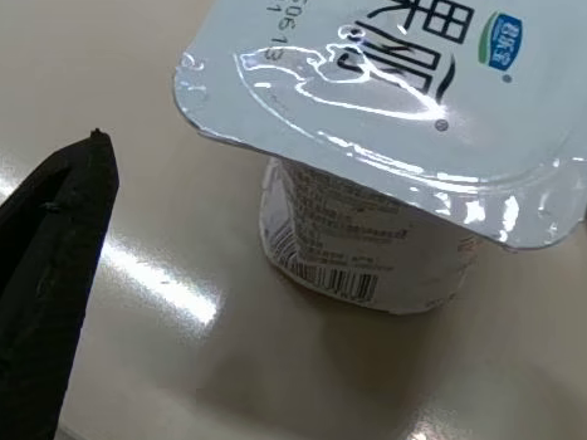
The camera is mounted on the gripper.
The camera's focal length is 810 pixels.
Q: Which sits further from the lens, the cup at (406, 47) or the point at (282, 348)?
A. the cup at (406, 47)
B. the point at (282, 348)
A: B.
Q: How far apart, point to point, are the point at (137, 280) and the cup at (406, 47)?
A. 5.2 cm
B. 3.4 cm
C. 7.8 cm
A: C.
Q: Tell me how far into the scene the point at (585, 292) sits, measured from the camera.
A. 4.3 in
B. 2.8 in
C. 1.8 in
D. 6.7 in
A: D.
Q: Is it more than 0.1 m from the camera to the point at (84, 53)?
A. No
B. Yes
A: B.
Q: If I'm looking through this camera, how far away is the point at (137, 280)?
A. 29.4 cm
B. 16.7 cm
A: B.
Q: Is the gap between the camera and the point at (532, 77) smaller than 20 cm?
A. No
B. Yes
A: B.
